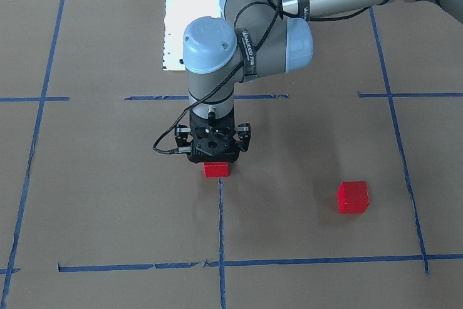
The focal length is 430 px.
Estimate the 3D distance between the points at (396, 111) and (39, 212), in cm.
81.0
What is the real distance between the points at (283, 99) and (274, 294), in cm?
45.9
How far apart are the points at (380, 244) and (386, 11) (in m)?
0.65
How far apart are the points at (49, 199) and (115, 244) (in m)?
0.17
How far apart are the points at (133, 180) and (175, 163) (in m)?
0.09
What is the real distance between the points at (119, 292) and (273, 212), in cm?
33.5
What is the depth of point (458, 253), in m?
0.87
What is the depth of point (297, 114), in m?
0.99
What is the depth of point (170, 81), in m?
1.01
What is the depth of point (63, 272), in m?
0.82
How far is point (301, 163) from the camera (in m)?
0.93
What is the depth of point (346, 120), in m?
0.98
